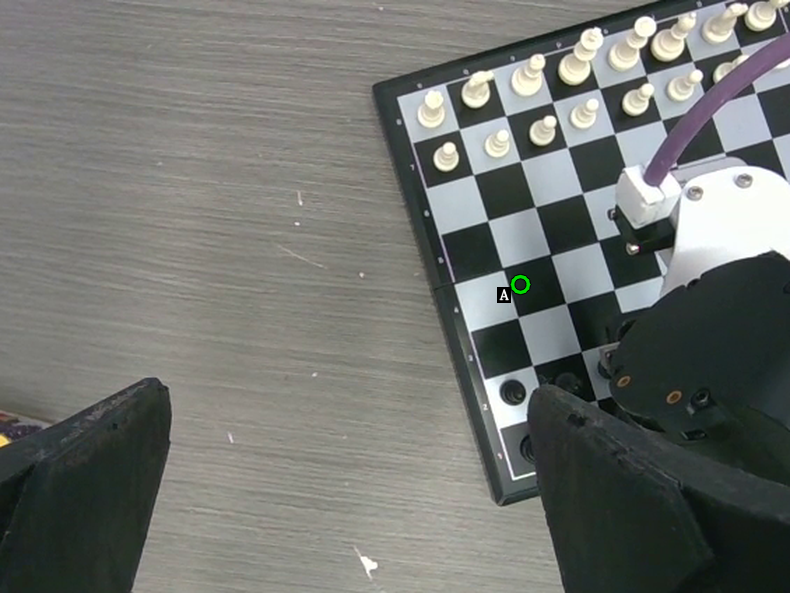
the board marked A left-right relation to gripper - right
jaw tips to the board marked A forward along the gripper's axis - 18.2 cm
